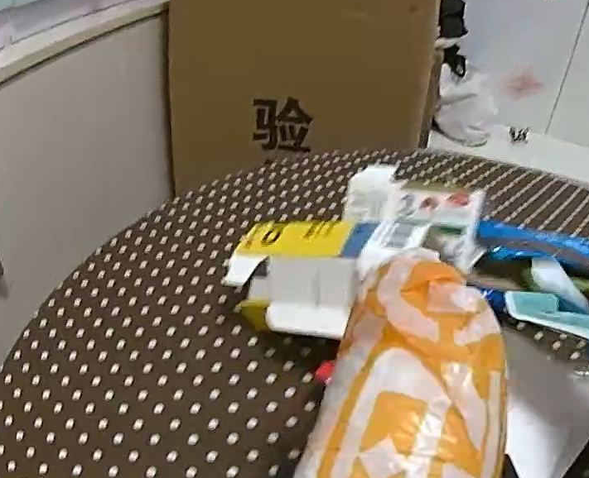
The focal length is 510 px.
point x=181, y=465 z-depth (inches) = 8
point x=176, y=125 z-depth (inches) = 36
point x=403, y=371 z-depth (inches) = 4
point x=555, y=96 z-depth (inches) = 54
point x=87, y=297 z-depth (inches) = 11
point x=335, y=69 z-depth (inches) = 31
